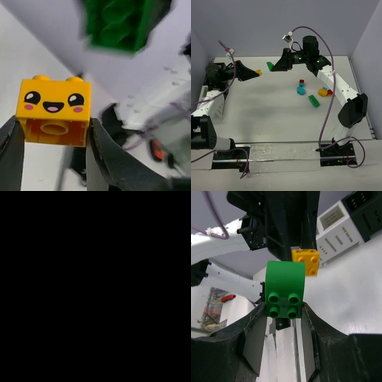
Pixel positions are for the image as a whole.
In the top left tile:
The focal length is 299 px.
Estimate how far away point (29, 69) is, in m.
0.750
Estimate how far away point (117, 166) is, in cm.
9.0
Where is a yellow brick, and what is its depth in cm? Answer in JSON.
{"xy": [54, 109], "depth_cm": 13.1}
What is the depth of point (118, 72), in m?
0.946
